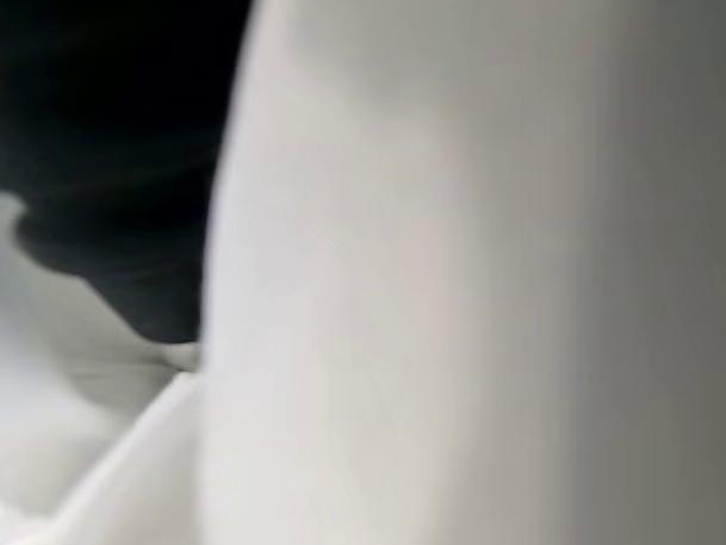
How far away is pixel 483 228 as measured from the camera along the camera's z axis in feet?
0.272

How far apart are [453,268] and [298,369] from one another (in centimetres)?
4.5

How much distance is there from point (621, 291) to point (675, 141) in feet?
0.125

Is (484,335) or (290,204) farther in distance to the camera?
(290,204)

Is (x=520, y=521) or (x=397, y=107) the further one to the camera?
(x=397, y=107)

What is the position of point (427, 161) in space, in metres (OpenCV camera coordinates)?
(0.015, -0.025, 0.084)

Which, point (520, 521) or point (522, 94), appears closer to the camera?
point (520, 521)

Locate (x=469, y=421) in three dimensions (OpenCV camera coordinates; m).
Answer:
(0.019, 0.027, 0.064)

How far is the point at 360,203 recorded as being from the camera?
0.088 m

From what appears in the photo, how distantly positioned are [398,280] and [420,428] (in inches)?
1.33

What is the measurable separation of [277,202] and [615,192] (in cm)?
7.4

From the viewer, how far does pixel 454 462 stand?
7.1cm

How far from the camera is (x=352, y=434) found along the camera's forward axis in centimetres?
8.4

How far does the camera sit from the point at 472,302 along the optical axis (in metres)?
0.079

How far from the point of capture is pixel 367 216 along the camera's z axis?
87 mm

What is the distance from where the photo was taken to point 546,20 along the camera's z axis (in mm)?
71

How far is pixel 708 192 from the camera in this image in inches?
2.52

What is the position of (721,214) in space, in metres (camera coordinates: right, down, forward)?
(0.067, -0.011, 0.068)

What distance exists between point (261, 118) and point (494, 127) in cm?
5.5

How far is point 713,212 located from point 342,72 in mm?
74

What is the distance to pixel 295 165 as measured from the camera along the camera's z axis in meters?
0.091
